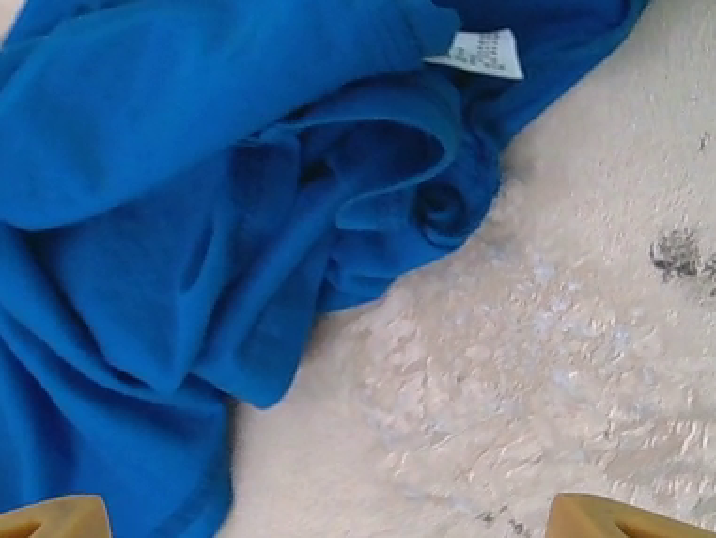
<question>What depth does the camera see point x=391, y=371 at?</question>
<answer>The camera is 23.3 cm from point x=391, y=371.</answer>
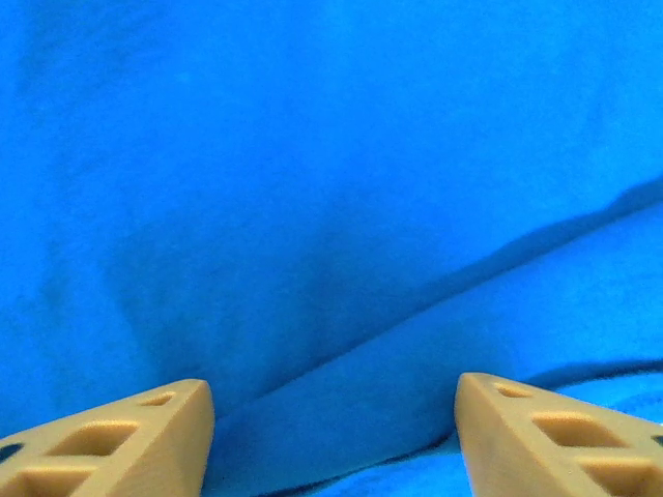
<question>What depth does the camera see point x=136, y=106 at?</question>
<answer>The camera is 8.6 cm from point x=136, y=106.</answer>
